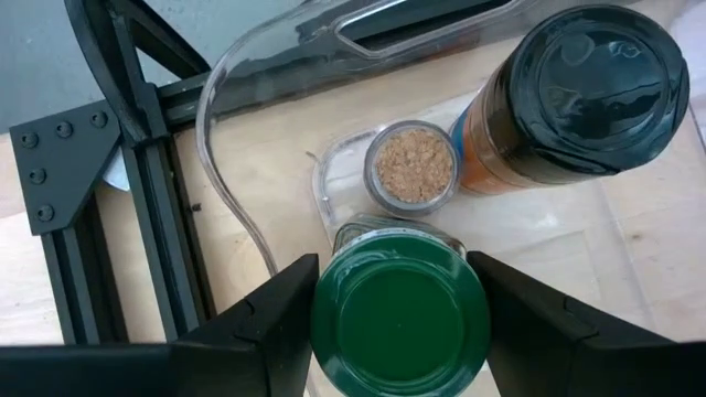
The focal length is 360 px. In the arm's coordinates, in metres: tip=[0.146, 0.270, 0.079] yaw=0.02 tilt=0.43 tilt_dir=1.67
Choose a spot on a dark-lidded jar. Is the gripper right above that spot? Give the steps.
Dark-lidded jar: at (571, 117)
Going straight down, the gripper lands at: (389, 263)
Gap right in the picture ≈ 0.042 m
Gap up in the picture ≈ 0.037 m
Picture right, in the arm's axes = (cos(yaw), sin(yaw)) = (cos(0.02), sin(0.02)) = (1.000, 0.020)
Picture up, in the arm's axes = (-sin(yaw), cos(yaw)) = (-0.020, 1.000)
Move = gap right × picture right + gap up × picture up = 0.042 × (1.000, 0.020) + 0.037 × (-0.020, 1.000) = (0.041, 0.038) m
New position = tip + move = (0.146, 0.270) + (0.041, 0.038) = (0.187, 0.308) m
Distance to move = √(0.041² + 0.038²) = 0.056 m
Lined up (within 0.02 m)? 0.056 ≥ 0.02, so no
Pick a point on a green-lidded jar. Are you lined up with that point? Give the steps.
Green-lidded jar: at (400, 319)
Going straight down, the gripper lands at: (389, 263)
Gap right in the picture ≈ 0.001 m
Gap up in the picture ≈ -0.010 m
Picture right, in the arm's axes = (cos(yaw), sin(yaw)) = (cos(0.02), sin(0.02)) = (1.000, 0.020)
Picture up, in the arm's axes = (-sin(yaw), cos(yaw)) = (-0.020, 1.000)
Move = gap right × picture right + gap up × picture up = 0.001 × (1.000, 0.020) + (-0.010) × (-0.020, 1.000) = (0.001, -0.010) m
New position = tip + move = (0.146, 0.270) + (0.001, -0.010) = (0.147, 0.260) m
Distance to move = √(0.001² + (-0.010)²) = 0.010 m
Lined up (within 0.02 m)? 0.010 < 0.02, so yes
